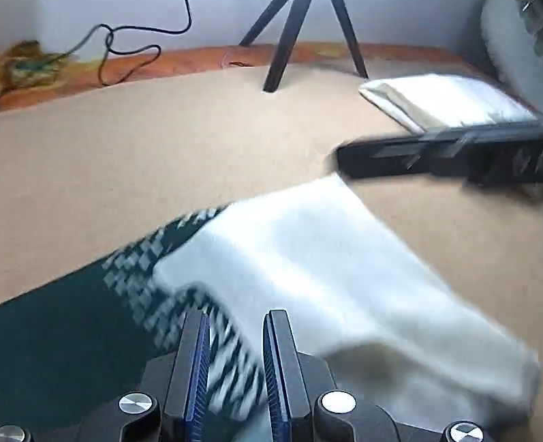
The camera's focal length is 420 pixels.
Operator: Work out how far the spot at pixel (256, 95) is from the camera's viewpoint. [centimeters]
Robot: Somewhere near 41.0cm.
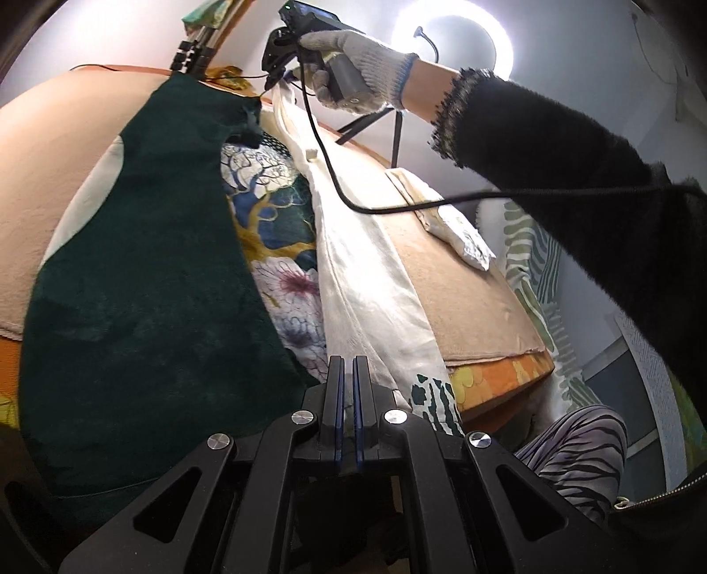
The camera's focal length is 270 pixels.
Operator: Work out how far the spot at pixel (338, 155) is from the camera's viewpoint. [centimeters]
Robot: Somewhere near 38.6cm.
